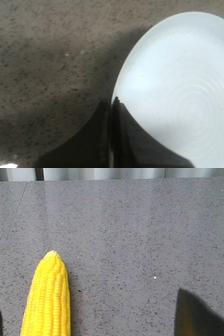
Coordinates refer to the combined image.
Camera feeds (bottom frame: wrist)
Input: If the gripper were to line up with the corn at (47, 315), would it shift left or right?
Output: Looks like left.
Input: Depth of the corn at (47, 315) from the viewer?
Output: 0.303 m or so.
